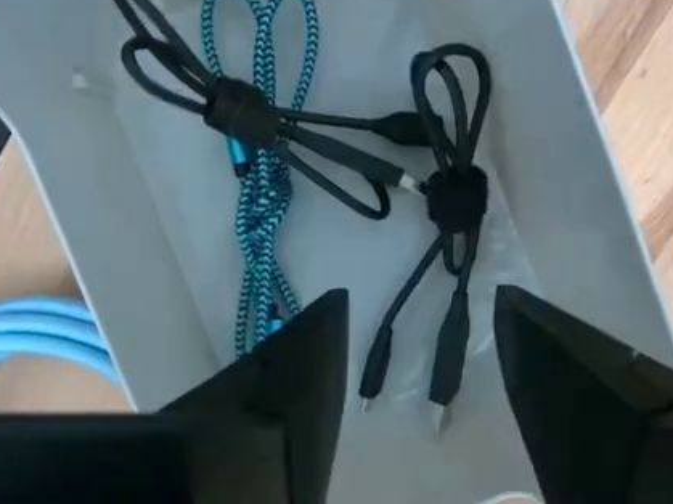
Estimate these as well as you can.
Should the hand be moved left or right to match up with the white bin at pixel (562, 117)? Looks like right.
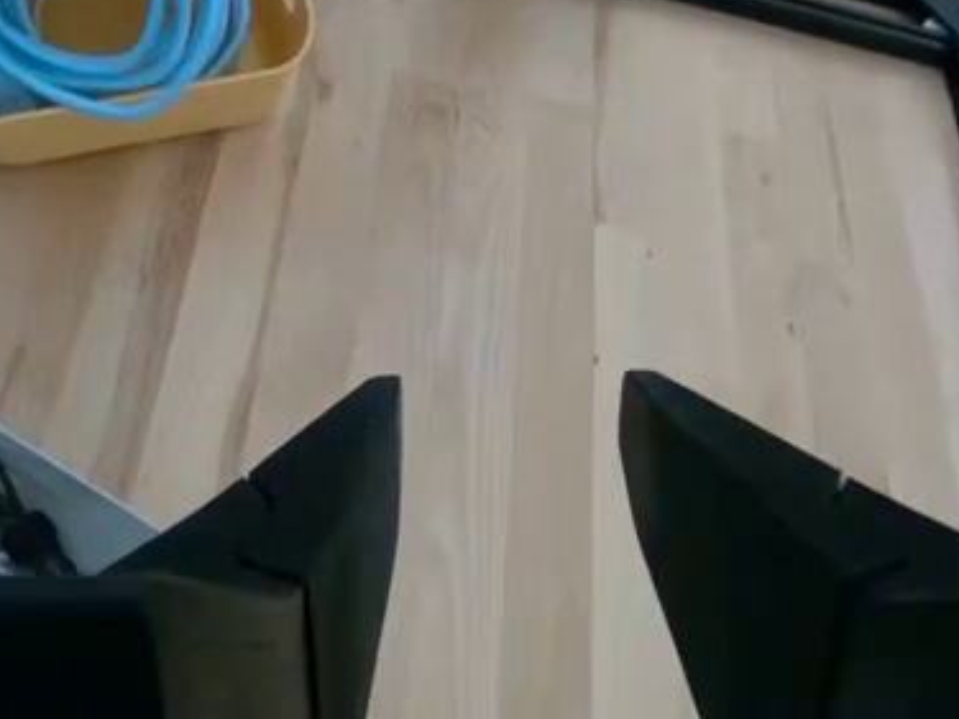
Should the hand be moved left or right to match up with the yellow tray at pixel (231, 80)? Looks like left.
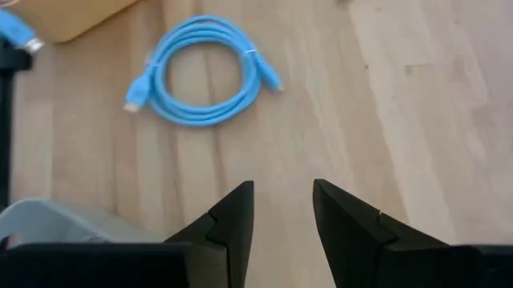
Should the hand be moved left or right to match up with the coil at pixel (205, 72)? Looks like left.
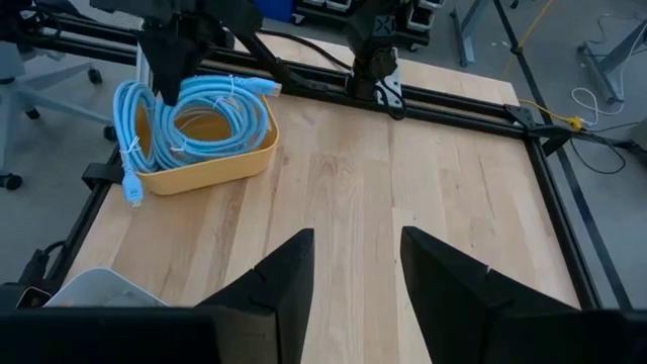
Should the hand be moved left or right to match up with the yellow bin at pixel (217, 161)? Looks like left.
